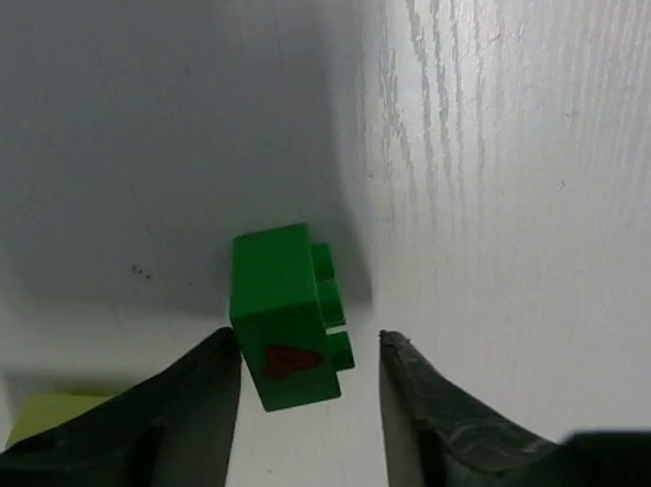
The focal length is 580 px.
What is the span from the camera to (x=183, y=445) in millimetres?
94

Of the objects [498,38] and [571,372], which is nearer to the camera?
[498,38]

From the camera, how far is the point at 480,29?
4.85 inches

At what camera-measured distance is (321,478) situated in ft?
0.664

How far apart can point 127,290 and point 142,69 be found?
2.30 inches

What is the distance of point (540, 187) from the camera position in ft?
0.478

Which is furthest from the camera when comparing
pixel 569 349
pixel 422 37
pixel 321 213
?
pixel 569 349

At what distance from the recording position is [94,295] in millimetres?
150

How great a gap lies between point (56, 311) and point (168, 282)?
32 millimetres

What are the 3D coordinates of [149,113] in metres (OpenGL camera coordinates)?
(-0.038, 0.028, -0.126)

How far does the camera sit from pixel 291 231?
0.465ft

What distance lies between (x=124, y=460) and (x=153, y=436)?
1.2 cm

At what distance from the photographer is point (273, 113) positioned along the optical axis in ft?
0.423

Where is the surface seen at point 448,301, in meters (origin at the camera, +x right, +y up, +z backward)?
(0.035, -0.017, -0.163)

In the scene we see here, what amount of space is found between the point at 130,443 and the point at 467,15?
10.4cm

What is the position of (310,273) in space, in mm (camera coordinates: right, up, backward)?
(-3, -7, -128)

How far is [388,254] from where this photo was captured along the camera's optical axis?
0.152 m

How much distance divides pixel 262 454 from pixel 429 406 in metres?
0.117

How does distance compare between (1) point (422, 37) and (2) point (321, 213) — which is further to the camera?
(2) point (321, 213)

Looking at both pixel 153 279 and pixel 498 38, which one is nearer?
pixel 498 38

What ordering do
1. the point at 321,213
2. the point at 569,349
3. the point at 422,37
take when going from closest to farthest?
the point at 422,37 → the point at 321,213 → the point at 569,349

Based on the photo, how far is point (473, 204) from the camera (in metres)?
0.146

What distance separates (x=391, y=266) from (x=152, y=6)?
3.30 inches
